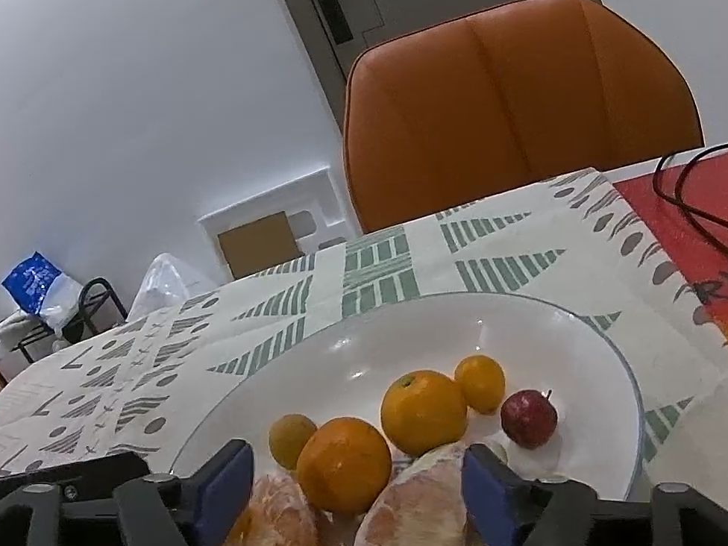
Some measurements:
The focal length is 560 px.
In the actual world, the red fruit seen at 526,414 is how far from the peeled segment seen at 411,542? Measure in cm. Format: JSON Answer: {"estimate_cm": 6.8}
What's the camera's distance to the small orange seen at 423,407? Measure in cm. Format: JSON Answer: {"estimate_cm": 22.8}
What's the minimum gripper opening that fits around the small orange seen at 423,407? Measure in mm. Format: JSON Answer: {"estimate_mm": 36}
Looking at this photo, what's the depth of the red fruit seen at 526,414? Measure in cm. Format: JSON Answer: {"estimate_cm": 21.1}
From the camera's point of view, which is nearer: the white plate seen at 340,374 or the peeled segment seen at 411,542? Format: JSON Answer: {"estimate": "peeled segment"}
